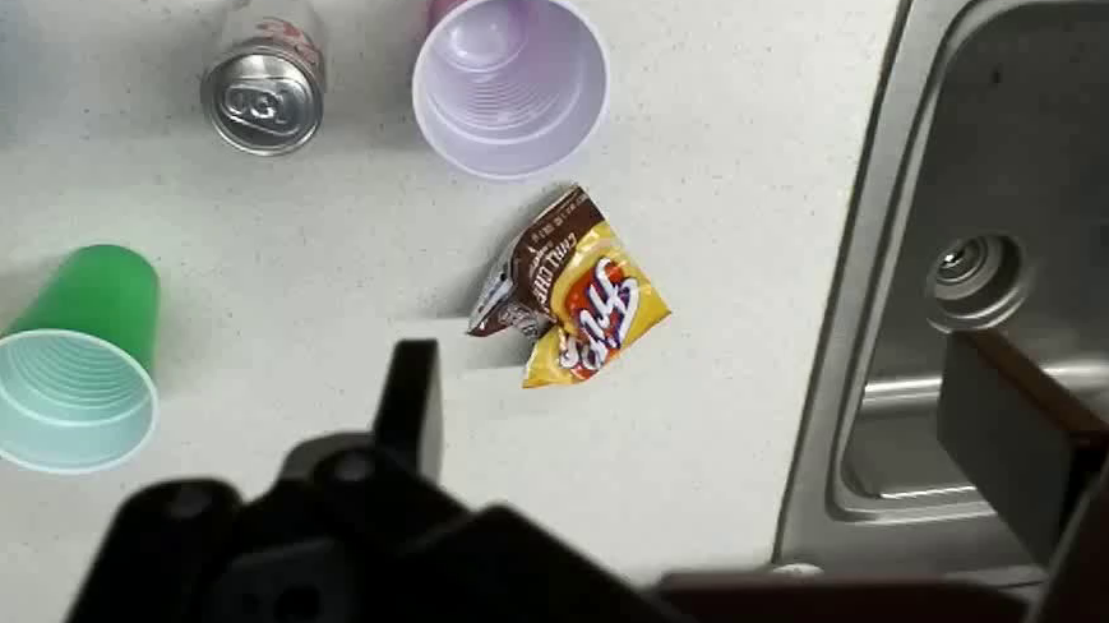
Suppose the frame gets spun around a half turn. Would the green cup located at (56, 390) then be to the right or left of the silver soda can located at (267, 74)?
right
When adding a border on one side to centre the green cup located at (56, 390), which side is left without a border, left or right?
right
